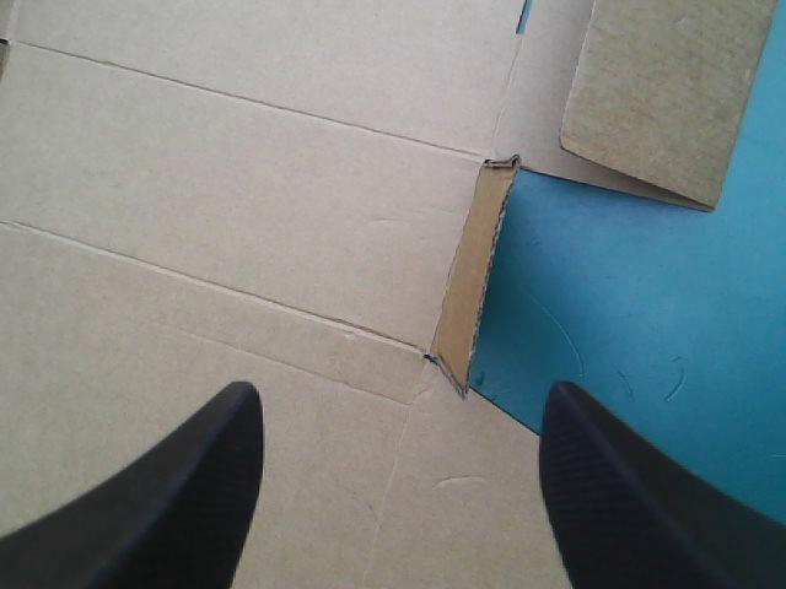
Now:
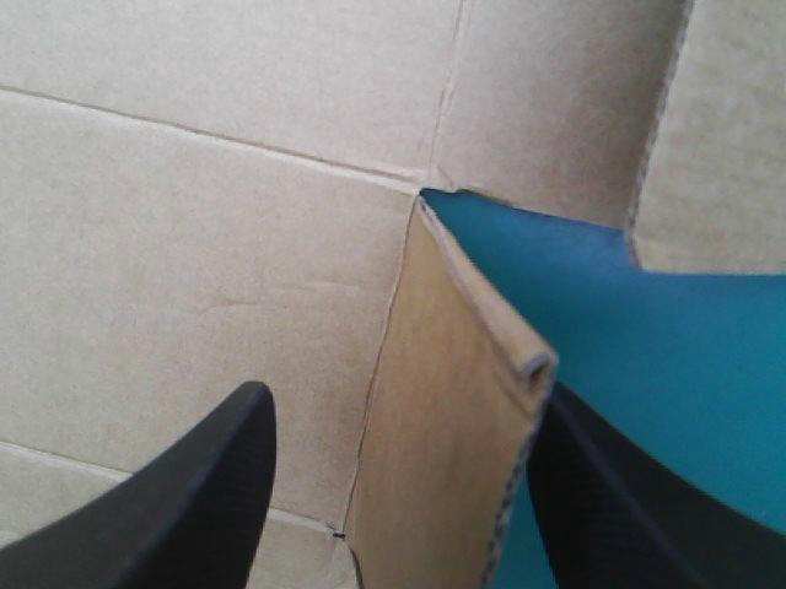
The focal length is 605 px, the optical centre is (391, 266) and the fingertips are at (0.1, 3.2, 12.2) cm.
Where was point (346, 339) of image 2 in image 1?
[440, 239]
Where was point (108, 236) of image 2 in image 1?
[322, 182]
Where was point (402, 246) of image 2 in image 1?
[473, 189]
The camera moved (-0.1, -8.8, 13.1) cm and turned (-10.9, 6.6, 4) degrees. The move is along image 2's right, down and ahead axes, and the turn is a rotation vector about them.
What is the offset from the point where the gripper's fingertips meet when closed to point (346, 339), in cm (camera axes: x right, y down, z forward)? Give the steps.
Match in image 1: (440, 239)
Lens distortion: small
Corrected for the turn = (440, 239) rotated by (10.9, -6.6, -4) degrees = (364, 120)
Shift in y = 120 - 339 = -219 px
Pixels from centre = 120 - 266 = -146 px
Depth = (focal length · move down - pixels from centre · move ahead) / shift = (605 · (-8.8) - (-146) · 13.1) / (-219) = (-5324 - (-1912.6)) / (-219) = -3411.4 / (-219) = 15.6 cm
Right of the camera = (x - centre x) · depth / focal length = (346 - 391) · 15.6 / 605 = -1.2 cm
Down from the camera = (y - centre y) · depth / focal length = (339 - 266) · 15.6 / 605 = 1.9 cm
Offset = (right, down, depth) - fingertips = (-1.2, 1.9, 15.6) - (0.1, 3.2, 12.2) = (-1.3, -1.3, 3.4) cm
Between the fingers? no
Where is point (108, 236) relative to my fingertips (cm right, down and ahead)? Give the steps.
Match in image 1: (322, 182)
Lens distortion: small
Corrected for the turn = (322, 182) rotated by (10.9, -6.6, -4) degrees = (235, 65)
Shift in y = 65 - 236 = -171 px
Pixels from centre = 65 - 266 = -201 px
Depth = (focal length · move down - pixels from centre · move ahead) / shift = (605 · (-8.8) - (-201) · 13.1) / (-171) = (-5324 - (-2633.1)) / (-171) = -2690.9 / (-171) = 15.7 cm
Right of the camera = (x - centre x) · depth / focal length = (108 - 391) · 15.7 / 605 = -7.3 cm
Down from the camera = (y - centre y) · depth / focal length = (236 - 266) · 15.7 / 605 = -0.8 cm
Offset = (right, down, depth) - fingertips = (-7.3, -0.8, 15.7) - (0.1, 3.2, 12.2) = (-7.4, -4.0, 3.5) cm
Between the fingers? no
